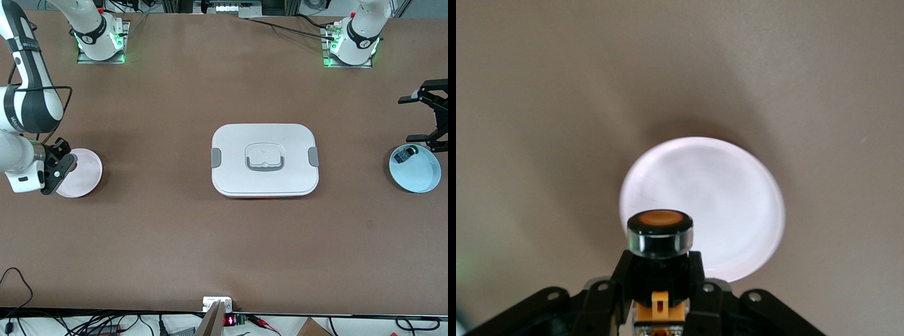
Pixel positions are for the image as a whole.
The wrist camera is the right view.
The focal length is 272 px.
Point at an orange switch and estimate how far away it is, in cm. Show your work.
Pixel: (660, 242)
Opposite edges: (627, 234), (693, 234)
Apparent span = 693 - 627 = 66 px
Actual span ≈ 3.4 cm
Distance = focal length · actual span / apparent span = 272 · 3.4 / 66 = 14.0 cm
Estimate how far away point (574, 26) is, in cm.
28.8
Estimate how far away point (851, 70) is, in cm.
25.3
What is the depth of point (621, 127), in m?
0.311
